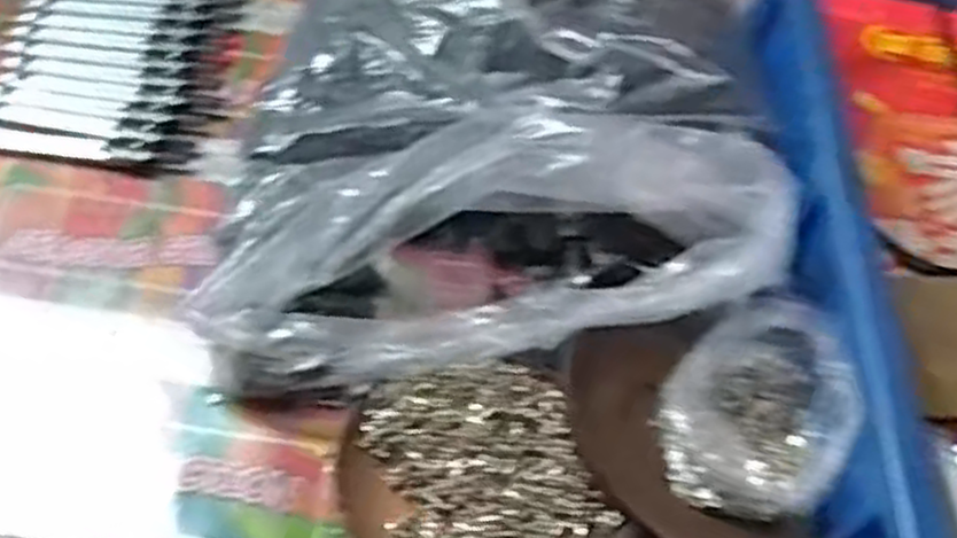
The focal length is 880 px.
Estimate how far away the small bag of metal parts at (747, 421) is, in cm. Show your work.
Edges: (758, 295), (758, 521)
True size ~ 9.0 cm
Size in the image = 521 - 295 = 226 px
Depth = focal length * true size / size in the image = 880 * 9.0 / 226 = 35.0 cm
